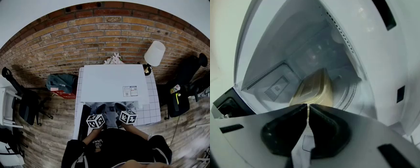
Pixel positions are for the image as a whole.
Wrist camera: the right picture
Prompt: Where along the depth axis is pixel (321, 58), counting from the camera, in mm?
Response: 317 millimetres

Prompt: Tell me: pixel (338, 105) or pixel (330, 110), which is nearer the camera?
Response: pixel (330, 110)

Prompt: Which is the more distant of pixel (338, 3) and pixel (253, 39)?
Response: pixel (253, 39)

